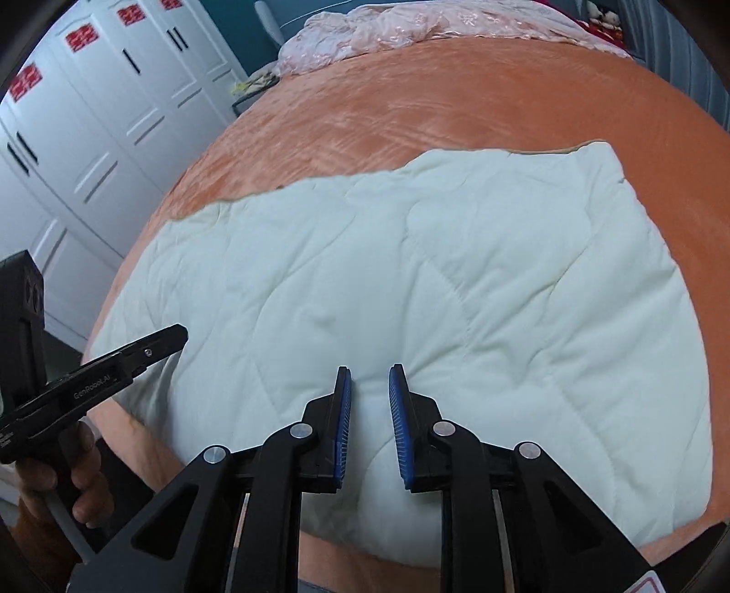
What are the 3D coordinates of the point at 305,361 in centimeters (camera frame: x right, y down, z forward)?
(-3.1, 2.8, 14.4)

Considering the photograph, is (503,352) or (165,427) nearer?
(503,352)

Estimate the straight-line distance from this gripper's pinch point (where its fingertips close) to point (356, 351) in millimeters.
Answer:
18

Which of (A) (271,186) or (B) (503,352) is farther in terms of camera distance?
(A) (271,186)

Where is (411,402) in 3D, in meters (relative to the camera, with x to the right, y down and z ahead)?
(0.016, 0.032, 0.093)

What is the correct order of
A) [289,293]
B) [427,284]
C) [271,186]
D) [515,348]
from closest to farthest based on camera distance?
[515,348] → [427,284] → [289,293] → [271,186]

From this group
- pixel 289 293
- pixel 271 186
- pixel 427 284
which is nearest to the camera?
pixel 427 284

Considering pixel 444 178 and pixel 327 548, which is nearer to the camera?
pixel 327 548

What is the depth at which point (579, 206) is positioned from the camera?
0.129m

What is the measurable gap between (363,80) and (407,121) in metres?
0.388

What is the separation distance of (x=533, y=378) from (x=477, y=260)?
2.55 inches

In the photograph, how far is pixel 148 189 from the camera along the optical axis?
1008 mm

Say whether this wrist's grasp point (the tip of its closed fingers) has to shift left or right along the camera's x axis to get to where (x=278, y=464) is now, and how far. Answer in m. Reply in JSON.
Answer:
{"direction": "left", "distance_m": 0.023}

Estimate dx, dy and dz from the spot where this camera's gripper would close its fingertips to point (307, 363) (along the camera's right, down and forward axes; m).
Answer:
(-0.031, -0.008, 0.013)

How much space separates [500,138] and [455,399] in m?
0.300

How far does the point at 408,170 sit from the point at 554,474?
0.723 ft

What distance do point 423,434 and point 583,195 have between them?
0.175 metres

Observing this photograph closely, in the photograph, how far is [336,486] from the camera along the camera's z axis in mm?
65

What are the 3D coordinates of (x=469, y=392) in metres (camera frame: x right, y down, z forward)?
(0.044, 0.036, 0.112)

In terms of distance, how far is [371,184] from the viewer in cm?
21.1

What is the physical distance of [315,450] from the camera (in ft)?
0.240

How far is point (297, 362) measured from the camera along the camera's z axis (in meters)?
0.145

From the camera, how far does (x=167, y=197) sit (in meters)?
0.603

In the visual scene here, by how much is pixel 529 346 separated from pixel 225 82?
224.3cm

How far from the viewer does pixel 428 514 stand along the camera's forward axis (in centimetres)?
8.7

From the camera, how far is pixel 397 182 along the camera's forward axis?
0.202m

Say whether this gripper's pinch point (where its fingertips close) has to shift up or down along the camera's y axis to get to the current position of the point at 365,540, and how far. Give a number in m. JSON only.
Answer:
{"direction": "down", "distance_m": 0.064}
